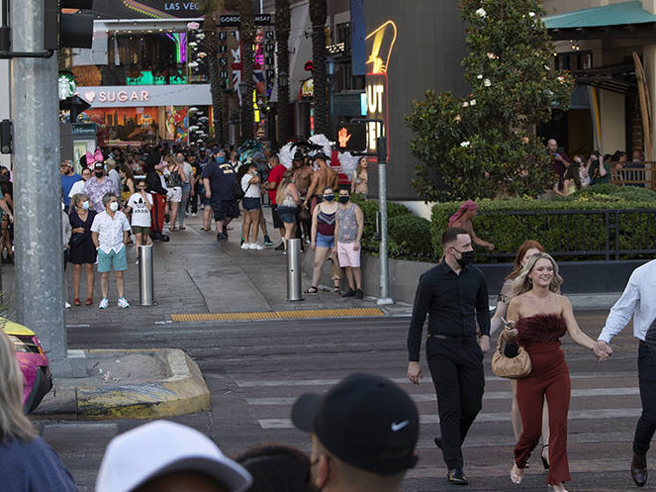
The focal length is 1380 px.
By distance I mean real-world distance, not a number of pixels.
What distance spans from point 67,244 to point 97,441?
33.7 feet

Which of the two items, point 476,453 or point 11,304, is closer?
point 476,453

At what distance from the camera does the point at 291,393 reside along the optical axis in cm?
1366

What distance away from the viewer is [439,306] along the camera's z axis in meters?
10.1

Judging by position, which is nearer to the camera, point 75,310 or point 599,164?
point 75,310

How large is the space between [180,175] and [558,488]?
93.5 feet

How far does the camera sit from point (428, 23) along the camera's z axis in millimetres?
25932

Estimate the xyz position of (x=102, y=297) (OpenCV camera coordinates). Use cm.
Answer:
(-356, 81, 2214)

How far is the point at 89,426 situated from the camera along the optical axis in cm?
1234

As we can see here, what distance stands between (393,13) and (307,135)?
4400 cm

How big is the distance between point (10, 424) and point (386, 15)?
22482 mm

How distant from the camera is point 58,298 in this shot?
536 inches

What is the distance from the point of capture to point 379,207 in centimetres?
2294

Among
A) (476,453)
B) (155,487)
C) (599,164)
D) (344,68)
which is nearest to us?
(155,487)

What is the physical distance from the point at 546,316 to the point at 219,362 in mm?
7003

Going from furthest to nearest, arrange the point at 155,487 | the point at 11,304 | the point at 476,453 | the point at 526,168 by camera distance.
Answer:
the point at 526,168, the point at 11,304, the point at 476,453, the point at 155,487

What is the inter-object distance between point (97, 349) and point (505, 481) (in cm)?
772

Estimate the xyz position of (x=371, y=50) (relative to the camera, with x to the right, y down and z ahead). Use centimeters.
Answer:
(85, -382, 2687)

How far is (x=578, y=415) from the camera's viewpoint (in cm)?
1215

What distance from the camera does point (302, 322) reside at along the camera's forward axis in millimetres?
19805

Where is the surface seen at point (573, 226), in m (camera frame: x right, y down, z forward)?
(3.87, -0.31, 21.54)

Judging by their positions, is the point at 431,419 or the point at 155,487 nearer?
the point at 155,487

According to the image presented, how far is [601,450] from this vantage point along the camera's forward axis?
35.0 ft
